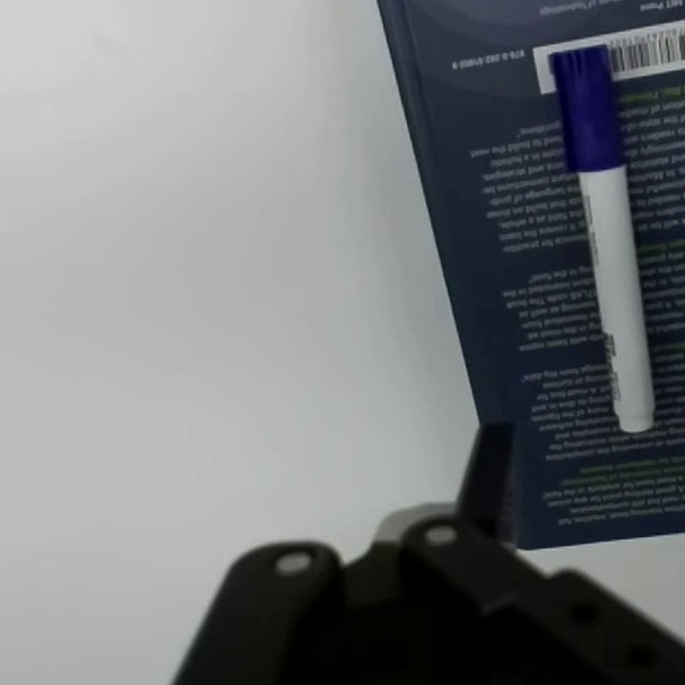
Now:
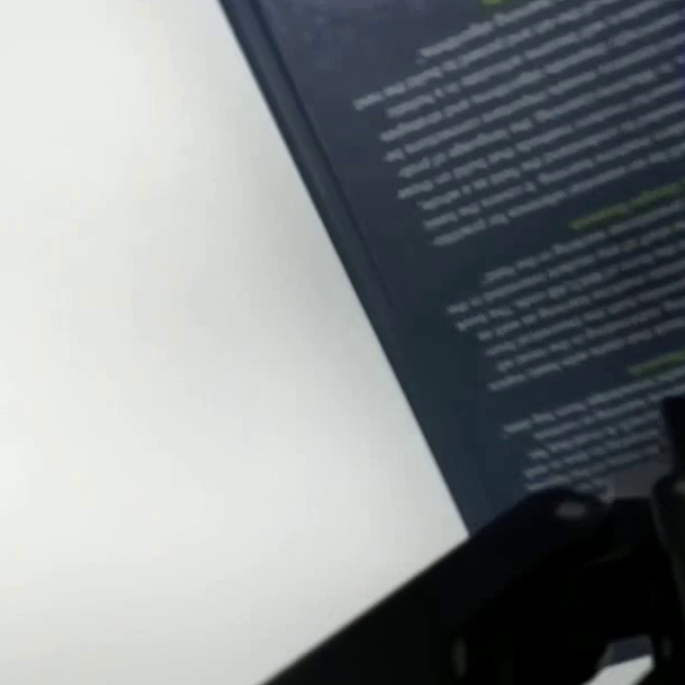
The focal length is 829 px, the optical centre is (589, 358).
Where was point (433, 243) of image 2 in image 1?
[502, 250]
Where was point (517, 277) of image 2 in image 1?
[552, 281]
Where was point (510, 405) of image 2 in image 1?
[530, 362]
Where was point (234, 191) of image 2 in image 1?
[356, 176]
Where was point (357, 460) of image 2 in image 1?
[401, 378]
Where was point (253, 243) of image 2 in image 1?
[362, 214]
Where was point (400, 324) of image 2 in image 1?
[468, 297]
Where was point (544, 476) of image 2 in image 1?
[543, 412]
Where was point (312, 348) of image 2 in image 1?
[387, 294]
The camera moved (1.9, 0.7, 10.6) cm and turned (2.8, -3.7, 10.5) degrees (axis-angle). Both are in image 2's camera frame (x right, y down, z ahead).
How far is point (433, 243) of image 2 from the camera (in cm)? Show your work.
In image 1: (502, 250)
Lens distortion: small
Without the rotation = (502, 250) rotated by (-2.8, 3.7, -10.5) degrees = (542, 304)
Parallax in x = 542 − 433 = 109 px
Pixels from centre = 542 − 589 = -47 px
Depth = (focal length × move right − pixels from centre × move ahead) / parallax = (829 × 1.9 − (-47) × 10.6) / 109 = (1575.1 − (-498.2)) / 109 = 2073.3 / 109 = 19.0 cm
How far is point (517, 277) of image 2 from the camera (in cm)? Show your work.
In image 1: (552, 281)
Lens distortion: small
Without the rotation = (552, 281) rotated by (-2.8, 3.7, -10.5) degrees = (596, 325)
Parallax in x = 596 − 517 = 79 px
Pixels from centre = 596 − 589 = 7 px
Depth = (focal length × move right − pixels from centre × move ahead) / parallax = (829 × 1.9 − 7 × 10.6) / 79 = (1575.1 − 74.2) / 79 = 1500.9 / 79 = 19.0 cm
